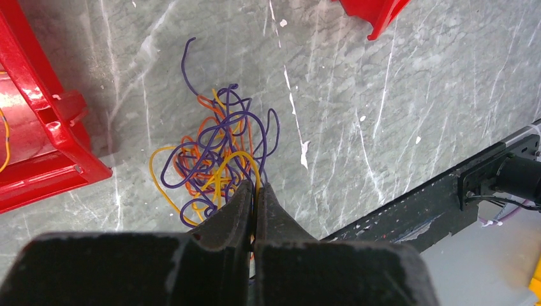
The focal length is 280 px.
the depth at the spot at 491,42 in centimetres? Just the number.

37.8

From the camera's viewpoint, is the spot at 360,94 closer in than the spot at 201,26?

No.

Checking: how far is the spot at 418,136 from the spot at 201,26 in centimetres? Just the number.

30.5

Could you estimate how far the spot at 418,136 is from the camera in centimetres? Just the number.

37.0

